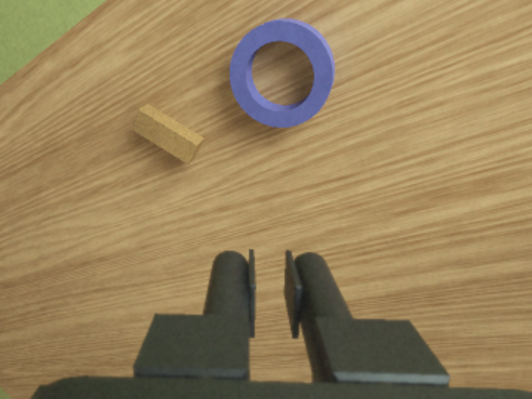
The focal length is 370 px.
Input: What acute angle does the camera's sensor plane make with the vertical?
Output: 55°
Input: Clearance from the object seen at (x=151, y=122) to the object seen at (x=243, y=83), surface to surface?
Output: 8.2 cm
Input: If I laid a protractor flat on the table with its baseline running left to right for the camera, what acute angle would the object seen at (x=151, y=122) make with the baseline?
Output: 29°
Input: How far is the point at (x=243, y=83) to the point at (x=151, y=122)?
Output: 14.0 cm
